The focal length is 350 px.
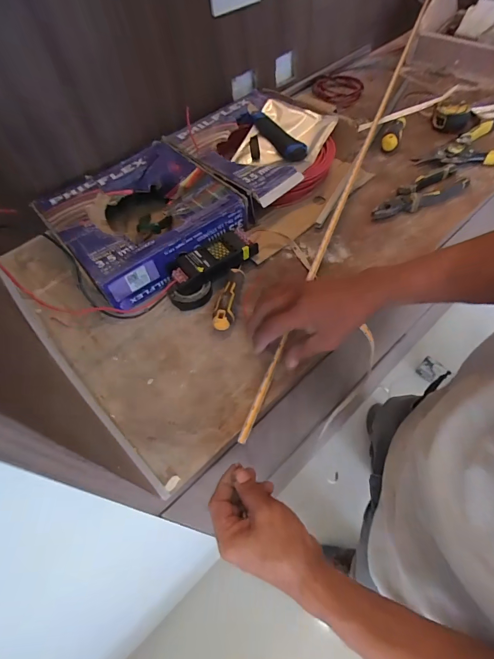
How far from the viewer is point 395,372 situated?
55.29 inches

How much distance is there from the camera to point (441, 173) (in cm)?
63.7

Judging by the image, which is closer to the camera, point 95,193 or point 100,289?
point 100,289

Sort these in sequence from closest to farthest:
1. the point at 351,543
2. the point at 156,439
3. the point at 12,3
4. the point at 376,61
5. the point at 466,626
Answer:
the point at 466,626, the point at 156,439, the point at 12,3, the point at 376,61, the point at 351,543

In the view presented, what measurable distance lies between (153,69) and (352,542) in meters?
1.44

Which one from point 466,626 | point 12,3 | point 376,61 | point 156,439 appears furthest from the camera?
point 376,61

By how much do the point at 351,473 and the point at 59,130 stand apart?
4.297 ft

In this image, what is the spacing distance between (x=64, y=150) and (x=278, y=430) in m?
0.70

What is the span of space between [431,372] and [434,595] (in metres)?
1.14

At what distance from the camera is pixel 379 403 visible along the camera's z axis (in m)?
1.33

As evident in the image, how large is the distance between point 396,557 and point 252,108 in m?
0.80

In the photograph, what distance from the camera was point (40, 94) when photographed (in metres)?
0.54

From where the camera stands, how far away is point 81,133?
617 mm

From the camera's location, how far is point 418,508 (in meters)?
0.38

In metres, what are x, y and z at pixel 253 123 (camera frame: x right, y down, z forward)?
(0.014, -0.415, 0.701)

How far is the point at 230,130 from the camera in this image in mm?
685

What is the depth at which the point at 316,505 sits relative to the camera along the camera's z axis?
1251 mm

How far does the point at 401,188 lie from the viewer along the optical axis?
24.20 inches

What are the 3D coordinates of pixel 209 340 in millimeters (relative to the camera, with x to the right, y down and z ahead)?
(-54, 16, 501)

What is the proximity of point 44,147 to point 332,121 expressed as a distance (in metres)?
0.53

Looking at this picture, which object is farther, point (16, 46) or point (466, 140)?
point (466, 140)

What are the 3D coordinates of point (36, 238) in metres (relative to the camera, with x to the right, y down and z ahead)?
(-0.384, -0.166, 0.633)

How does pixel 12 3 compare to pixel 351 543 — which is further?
pixel 351 543
